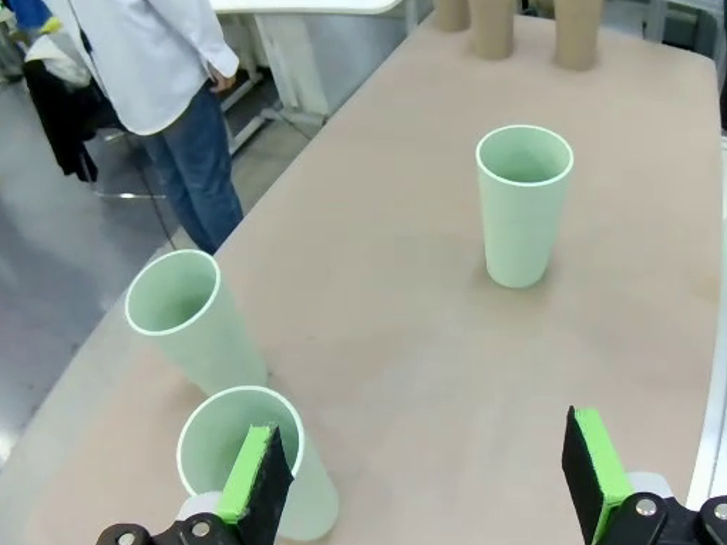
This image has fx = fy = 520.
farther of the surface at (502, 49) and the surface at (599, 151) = The surface at (502, 49)
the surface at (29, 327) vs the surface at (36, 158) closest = The surface at (29, 327)
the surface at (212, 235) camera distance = 155.6 centimetres
